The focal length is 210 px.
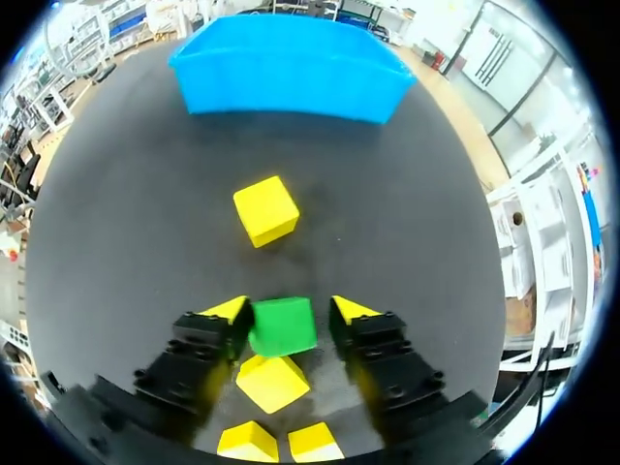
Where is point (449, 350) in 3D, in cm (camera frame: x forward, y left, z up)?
(11.8, -13.4, -11.0)

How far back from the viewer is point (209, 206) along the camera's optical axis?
0.140 m

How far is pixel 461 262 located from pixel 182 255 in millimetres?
239

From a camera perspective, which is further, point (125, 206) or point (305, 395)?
point (125, 206)

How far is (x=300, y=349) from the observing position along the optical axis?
90mm

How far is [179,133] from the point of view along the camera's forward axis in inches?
6.31

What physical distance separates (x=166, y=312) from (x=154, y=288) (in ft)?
0.064

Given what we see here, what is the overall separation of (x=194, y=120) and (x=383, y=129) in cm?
19.6

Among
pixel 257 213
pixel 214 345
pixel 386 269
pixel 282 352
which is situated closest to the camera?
pixel 214 345

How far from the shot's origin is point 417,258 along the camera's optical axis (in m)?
0.144

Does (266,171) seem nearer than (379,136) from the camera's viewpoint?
Yes

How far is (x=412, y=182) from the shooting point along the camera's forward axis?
0.168 m

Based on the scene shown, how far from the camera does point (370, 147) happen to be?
0.175 m

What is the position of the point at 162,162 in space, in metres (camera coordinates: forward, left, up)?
(0.148, 0.121, 0.057)

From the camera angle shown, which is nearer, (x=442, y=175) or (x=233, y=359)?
(x=233, y=359)

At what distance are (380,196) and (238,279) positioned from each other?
126mm

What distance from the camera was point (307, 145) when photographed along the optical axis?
0.548 ft

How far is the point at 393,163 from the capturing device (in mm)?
173

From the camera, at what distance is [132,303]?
0.357ft

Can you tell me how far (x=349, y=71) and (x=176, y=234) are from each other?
191 mm

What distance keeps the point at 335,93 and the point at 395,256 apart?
0.500 feet

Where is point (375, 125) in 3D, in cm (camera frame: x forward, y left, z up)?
(18.8, -8.3, 10.7)

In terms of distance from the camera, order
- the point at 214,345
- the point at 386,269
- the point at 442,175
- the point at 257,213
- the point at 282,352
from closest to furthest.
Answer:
the point at 214,345 < the point at 282,352 < the point at 257,213 < the point at 386,269 < the point at 442,175
